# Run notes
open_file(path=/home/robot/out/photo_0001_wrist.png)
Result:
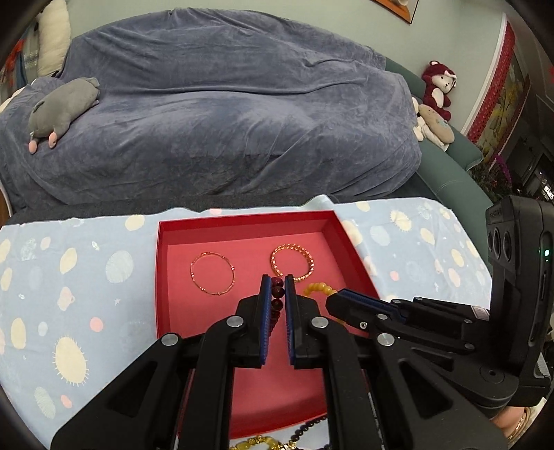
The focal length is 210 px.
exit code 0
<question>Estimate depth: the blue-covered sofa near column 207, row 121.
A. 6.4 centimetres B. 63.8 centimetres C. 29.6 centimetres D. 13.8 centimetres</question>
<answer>B.</answer>
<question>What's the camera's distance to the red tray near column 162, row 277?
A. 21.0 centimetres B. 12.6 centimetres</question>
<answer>A.</answer>
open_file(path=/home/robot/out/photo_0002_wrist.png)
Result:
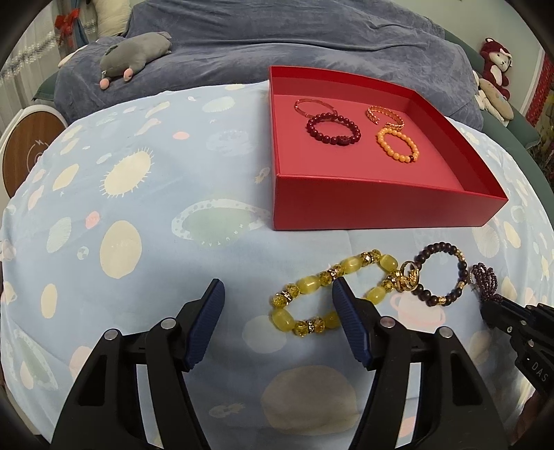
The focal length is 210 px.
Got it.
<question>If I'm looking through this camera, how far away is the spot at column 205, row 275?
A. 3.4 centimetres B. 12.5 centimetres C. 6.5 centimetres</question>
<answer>B.</answer>
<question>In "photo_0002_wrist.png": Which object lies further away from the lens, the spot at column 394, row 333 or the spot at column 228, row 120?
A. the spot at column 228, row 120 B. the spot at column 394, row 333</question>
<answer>A.</answer>
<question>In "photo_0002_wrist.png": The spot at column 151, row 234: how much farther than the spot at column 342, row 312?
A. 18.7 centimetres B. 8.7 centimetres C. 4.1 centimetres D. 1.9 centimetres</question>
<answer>C.</answer>
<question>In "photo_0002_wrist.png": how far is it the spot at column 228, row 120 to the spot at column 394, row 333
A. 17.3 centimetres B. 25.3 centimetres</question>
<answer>B.</answer>
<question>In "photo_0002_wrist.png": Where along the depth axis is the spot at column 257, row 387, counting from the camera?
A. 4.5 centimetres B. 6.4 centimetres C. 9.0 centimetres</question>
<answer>C.</answer>
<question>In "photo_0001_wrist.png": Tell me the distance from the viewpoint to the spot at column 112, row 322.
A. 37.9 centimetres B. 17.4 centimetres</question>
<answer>B.</answer>
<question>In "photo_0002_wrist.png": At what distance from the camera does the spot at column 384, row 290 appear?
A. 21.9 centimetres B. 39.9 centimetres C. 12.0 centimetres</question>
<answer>C.</answer>
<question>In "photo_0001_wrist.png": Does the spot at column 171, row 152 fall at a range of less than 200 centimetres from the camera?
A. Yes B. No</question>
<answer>A.</answer>
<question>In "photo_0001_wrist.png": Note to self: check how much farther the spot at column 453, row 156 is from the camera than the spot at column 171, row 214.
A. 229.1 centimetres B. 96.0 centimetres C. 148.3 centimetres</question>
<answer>B.</answer>
